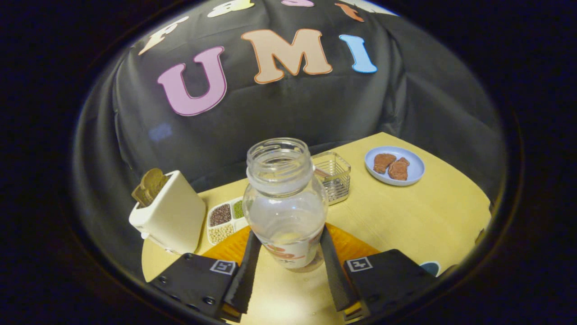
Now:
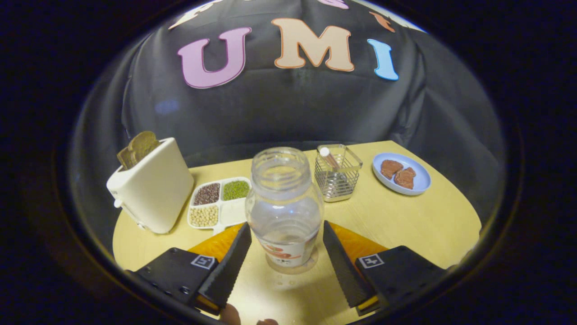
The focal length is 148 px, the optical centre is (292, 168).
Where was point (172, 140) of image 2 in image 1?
[178, 172]
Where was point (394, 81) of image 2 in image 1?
[373, 73]
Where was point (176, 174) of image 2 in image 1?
[189, 202]
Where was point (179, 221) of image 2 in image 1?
[201, 241]
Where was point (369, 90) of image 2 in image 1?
[351, 86]
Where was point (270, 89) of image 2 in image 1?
[256, 106]
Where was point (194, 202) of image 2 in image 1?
[211, 223]
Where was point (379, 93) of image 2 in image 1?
[361, 88]
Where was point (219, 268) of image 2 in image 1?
[241, 273]
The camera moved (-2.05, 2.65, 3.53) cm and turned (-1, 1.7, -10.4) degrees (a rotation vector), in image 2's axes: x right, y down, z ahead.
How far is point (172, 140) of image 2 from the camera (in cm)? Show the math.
In image 1: (178, 172)
Lens distortion: too large to triangulate
Estimated depth ≈ 24.9 cm
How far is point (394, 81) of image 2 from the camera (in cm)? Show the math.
In image 1: (373, 73)
Lens distortion: too large to triangulate
Estimated depth ≈ 51.6 cm
